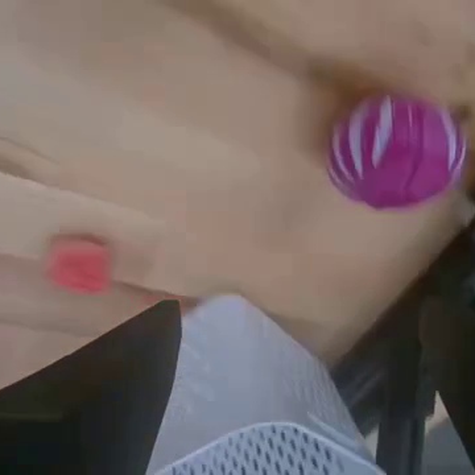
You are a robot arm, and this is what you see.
the purple ball at (397,140), width
56 mm
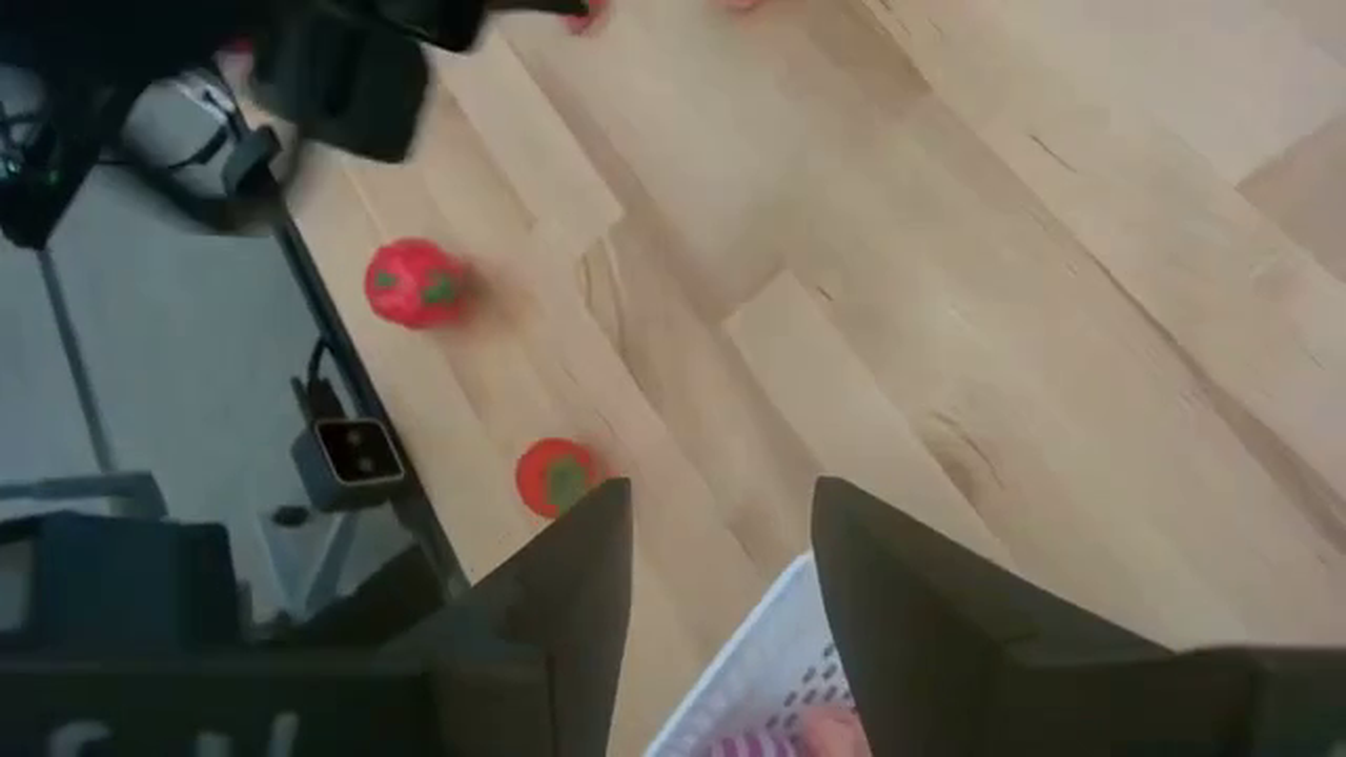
the red fruit at (413,274), width
54 mm
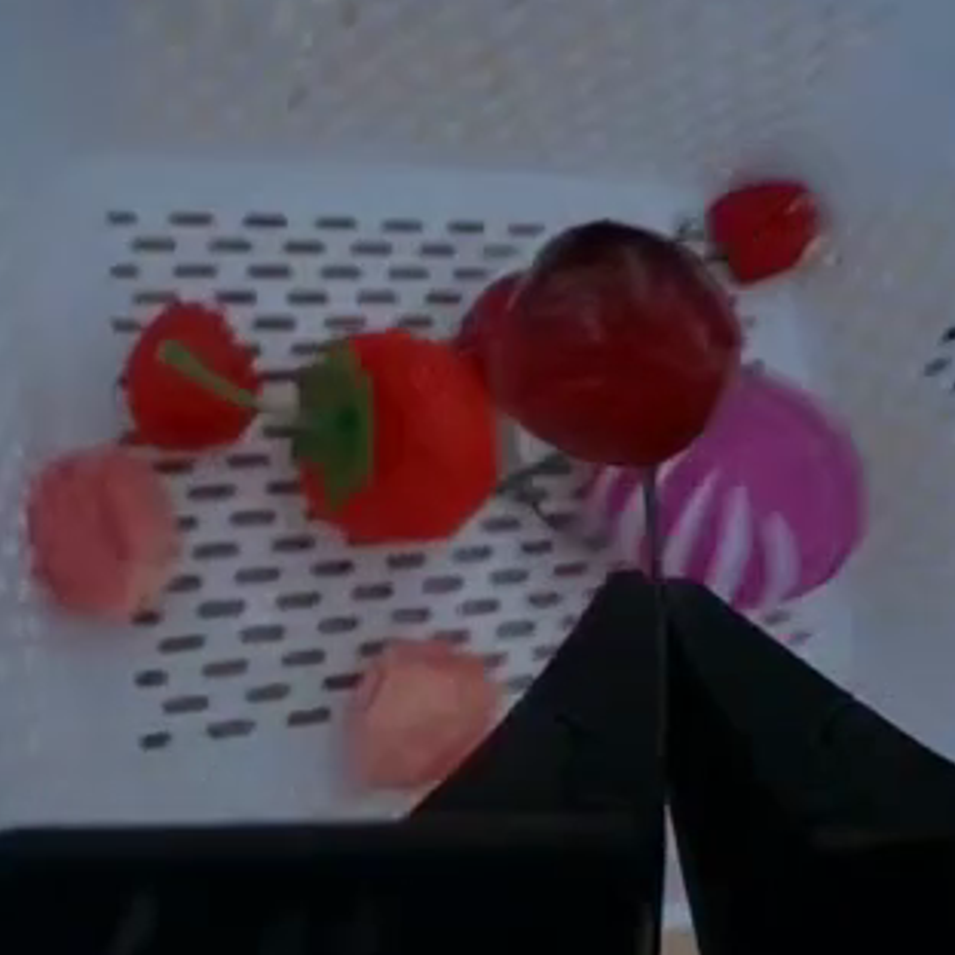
the red toy strawberry at (194,417), width
23 mm
